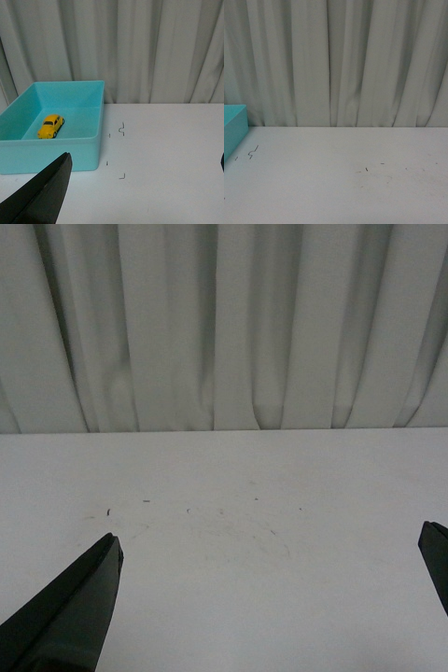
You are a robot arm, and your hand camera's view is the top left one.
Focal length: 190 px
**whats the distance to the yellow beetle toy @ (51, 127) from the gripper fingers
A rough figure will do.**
Looks like 17 inches.

